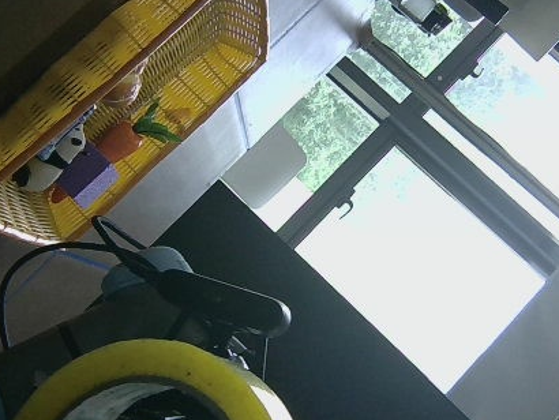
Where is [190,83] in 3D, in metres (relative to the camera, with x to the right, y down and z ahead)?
(-0.124, -0.175, 0.886)

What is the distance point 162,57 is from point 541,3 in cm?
79.0

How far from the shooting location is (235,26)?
0.844m

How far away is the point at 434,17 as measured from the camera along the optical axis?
59.05 inches

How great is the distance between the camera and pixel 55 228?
827 mm

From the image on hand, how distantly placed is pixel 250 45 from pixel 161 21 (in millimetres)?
262

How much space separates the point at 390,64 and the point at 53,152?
100.7cm

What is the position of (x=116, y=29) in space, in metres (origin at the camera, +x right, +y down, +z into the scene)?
(-0.164, -0.182, 0.645)

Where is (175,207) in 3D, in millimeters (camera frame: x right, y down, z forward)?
(-224, -4, 1368)

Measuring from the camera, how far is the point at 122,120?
0.831m

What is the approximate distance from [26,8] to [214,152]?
74.6cm

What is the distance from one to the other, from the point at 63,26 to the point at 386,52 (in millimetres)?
1017

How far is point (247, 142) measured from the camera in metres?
1.424

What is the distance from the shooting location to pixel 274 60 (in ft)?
3.790

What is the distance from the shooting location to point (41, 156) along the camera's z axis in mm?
648

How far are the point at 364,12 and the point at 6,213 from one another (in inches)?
37.46

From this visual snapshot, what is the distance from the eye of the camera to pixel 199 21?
798mm

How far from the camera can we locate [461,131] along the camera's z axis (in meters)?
1.448
